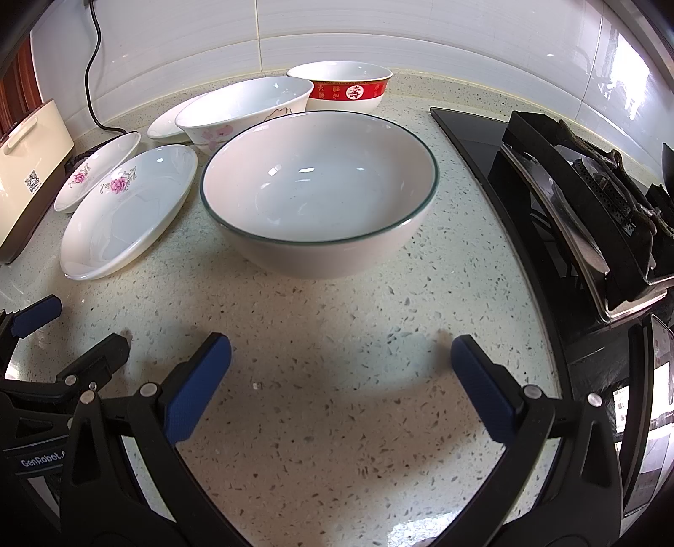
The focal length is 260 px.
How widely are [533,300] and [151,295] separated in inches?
9.67

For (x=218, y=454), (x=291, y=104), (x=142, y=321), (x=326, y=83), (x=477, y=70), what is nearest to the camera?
(x=218, y=454)

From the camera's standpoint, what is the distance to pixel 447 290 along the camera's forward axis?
13.4 cm

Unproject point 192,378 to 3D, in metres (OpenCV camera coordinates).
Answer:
(-0.052, 0.040, 0.074)

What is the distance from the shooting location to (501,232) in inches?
6.24

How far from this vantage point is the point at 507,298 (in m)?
0.13

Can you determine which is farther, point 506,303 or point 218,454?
point 506,303

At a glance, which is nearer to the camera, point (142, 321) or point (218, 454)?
point (218, 454)

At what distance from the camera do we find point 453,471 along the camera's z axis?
8.0 centimetres

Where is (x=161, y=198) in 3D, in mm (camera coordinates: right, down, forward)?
(-159, -60, 185)

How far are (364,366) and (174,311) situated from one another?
0.375ft

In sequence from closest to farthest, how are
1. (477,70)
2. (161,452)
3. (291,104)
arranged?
(161,452) → (291,104) → (477,70)

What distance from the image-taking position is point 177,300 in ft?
0.45

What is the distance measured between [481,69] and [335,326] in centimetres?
41.8

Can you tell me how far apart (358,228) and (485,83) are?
0.37m

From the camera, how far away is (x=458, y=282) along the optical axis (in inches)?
5.37

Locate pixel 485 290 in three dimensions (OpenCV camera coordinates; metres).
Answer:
(0.085, 0.014, 0.133)

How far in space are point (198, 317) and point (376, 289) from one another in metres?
0.10

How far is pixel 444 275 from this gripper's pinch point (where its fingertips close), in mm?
67

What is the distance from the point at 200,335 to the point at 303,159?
124 millimetres

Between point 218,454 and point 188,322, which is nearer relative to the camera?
point 218,454

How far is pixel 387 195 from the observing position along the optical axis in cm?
14.2

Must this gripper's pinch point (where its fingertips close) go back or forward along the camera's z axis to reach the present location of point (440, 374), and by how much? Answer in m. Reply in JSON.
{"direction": "back", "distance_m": 0.021}

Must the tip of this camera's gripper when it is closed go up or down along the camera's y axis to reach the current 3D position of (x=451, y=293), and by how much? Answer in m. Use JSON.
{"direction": "up", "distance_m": 0.021}

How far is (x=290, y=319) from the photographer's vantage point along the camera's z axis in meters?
0.13

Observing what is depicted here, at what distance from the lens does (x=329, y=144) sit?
0.15 meters

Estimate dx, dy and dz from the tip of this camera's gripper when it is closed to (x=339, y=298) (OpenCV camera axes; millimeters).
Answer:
(-1, -20, 4)
